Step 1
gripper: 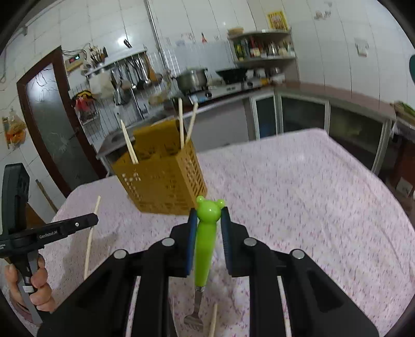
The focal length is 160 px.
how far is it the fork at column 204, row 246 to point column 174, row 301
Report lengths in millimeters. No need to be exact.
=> About 145 mm
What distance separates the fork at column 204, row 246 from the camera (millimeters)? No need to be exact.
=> About 110 mm
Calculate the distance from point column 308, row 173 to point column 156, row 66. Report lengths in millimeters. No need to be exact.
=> About 1498 mm
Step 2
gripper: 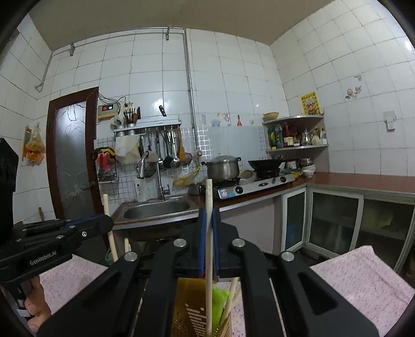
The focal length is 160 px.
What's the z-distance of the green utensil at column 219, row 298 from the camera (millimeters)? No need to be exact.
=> About 129 mm
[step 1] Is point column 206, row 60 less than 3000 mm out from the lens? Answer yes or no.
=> Yes
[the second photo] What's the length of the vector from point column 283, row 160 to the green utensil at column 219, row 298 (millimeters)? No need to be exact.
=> About 1363 mm
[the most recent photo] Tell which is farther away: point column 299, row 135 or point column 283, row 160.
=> Point column 299, row 135
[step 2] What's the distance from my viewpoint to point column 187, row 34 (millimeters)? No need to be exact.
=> About 1384 mm
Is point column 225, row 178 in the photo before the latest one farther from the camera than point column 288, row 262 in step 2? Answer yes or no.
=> Yes
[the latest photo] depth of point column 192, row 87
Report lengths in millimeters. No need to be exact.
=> About 1433 mm
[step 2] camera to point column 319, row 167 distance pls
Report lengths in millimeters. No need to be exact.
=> About 1562 mm
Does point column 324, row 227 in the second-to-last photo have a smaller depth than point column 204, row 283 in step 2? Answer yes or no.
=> No
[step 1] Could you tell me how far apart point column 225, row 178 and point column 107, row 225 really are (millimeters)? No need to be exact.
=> About 311 mm
